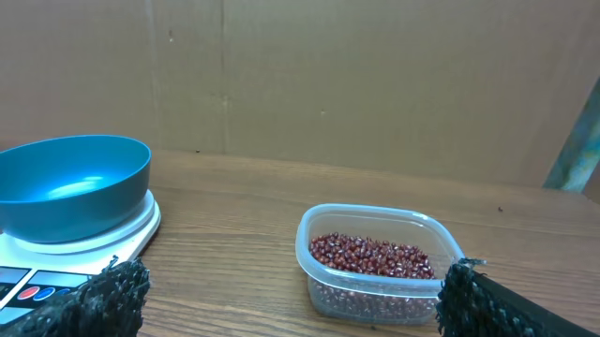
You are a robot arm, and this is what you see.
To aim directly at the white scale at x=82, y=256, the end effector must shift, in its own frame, down.
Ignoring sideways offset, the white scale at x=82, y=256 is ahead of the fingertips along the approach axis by 172 mm.
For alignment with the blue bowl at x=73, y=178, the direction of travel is left.
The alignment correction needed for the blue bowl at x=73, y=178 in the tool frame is 297 mm to the left and 108 mm down.
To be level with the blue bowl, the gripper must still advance 281 mm.
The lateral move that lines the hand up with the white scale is 225 mm to the left.
